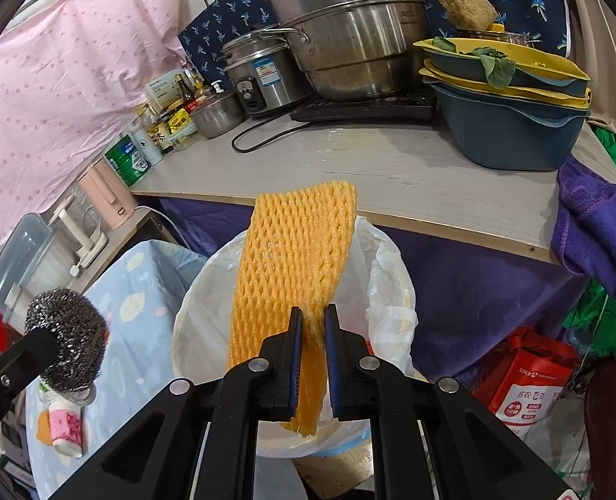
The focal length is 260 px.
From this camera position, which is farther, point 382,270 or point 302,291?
point 382,270

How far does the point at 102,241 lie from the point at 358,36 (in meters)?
0.894

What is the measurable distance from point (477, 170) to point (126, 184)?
1.080m

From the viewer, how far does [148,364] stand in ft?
0.862

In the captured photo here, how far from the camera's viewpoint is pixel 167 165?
74.8 centimetres

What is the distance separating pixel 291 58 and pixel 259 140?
255mm

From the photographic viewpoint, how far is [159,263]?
17.65 inches

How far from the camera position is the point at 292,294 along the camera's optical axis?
132 mm

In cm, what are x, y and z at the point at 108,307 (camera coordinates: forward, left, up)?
(36.4, 37.2, -10.6)

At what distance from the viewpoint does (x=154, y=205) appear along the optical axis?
816 mm

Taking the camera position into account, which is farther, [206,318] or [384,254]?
[206,318]

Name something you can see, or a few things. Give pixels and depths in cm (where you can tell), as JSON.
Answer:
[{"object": "scrubber", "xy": [66, 338]}, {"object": "orange foam net", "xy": [296, 255]}, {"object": "red bag", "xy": [528, 379]}, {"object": "bin", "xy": [387, 272], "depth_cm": 20.8}]

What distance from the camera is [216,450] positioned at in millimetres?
44

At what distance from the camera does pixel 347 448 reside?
21.1cm

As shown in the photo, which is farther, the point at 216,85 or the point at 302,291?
the point at 216,85

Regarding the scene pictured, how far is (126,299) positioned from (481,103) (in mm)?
568

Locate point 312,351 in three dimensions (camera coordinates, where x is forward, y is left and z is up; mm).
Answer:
(116, -2, -48)

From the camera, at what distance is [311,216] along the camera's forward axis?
140mm
